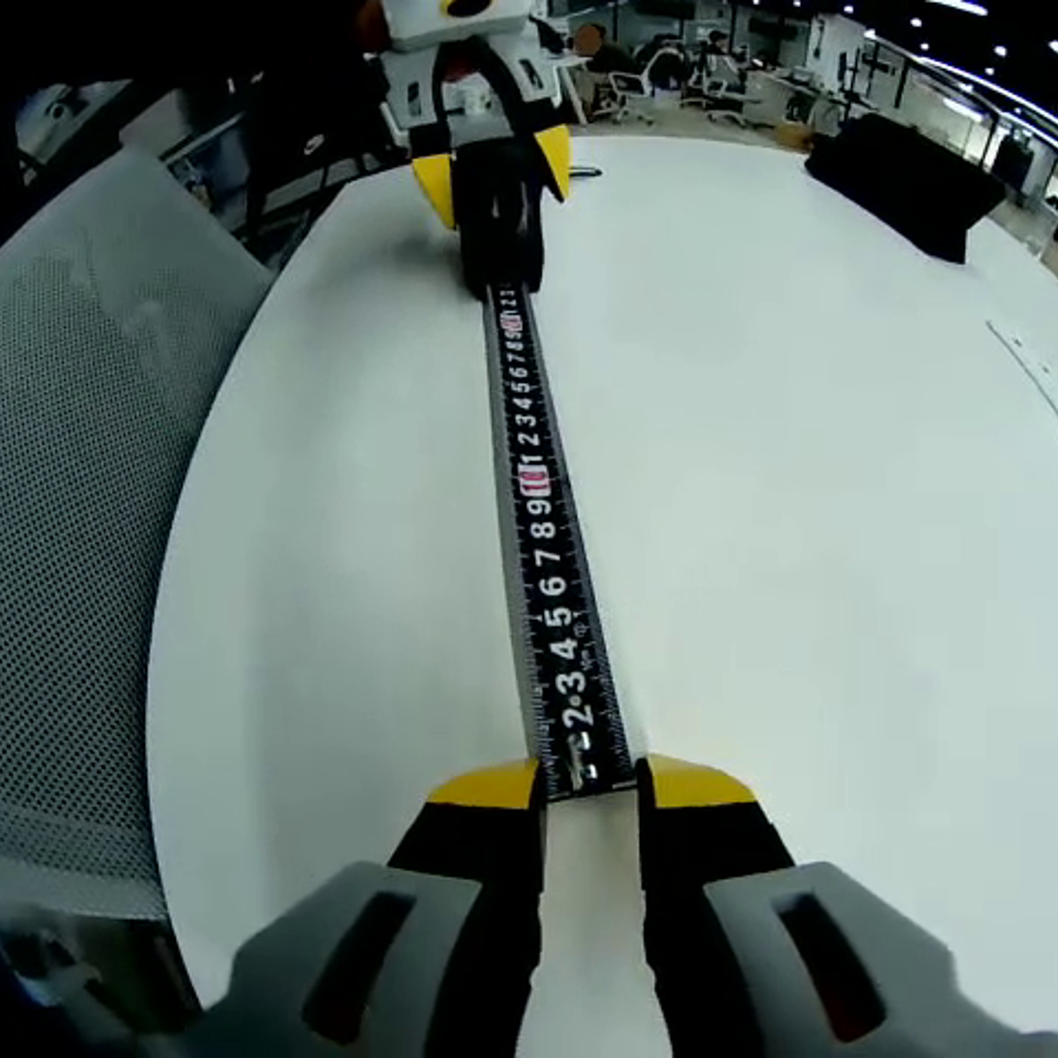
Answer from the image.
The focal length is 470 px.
1. Looking at the tape measure, how wide is it?
0.026m
2. The tape measure — depth?
0.130m
